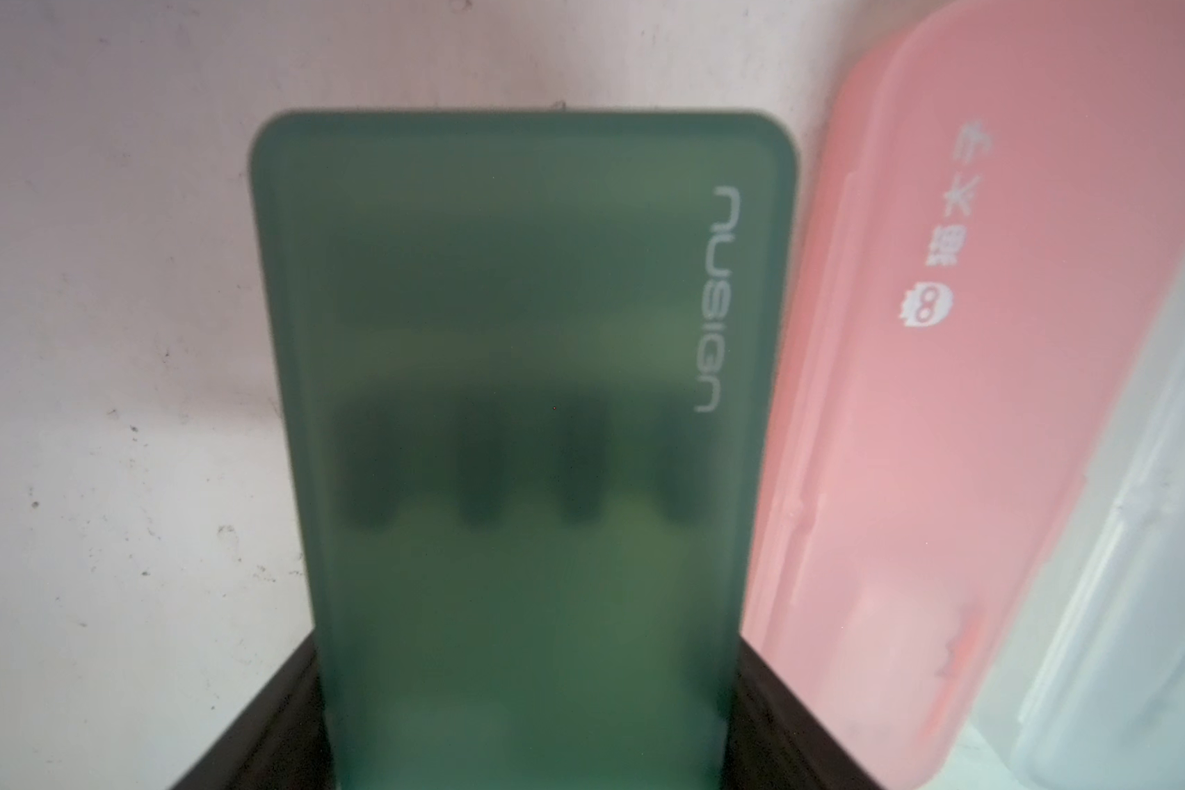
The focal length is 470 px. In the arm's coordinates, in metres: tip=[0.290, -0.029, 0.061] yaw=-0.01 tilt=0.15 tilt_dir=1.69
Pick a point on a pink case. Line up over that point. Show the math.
Pink case: at (1017, 122)
Spot straight below the gripper: (540, 514)
Error right in the picture ≈ 0.107 m
Error up in the picture ≈ 0.098 m
Picture right, in the arm's axes = (cos(yaw), sin(yaw)) = (cos(-0.01), sin(-0.01)) = (1.000, -0.010)
Picture up, in the arm's axes = (-sin(yaw), cos(yaw)) = (0.010, 1.000)
Move = error right × picture right + error up × picture up = 0.107 × (1.000, -0.010) + 0.098 × (0.010, 1.000) = (0.108, 0.097) m
Target = tip + move = (0.290, -0.029) + (0.108, 0.097) = (0.398, 0.068) m
Length of the move = √(0.108² + 0.097²) = 0.145 m
Lined up to begin with (within 0.02 m)? 0.145 ≥ 0.02, so no
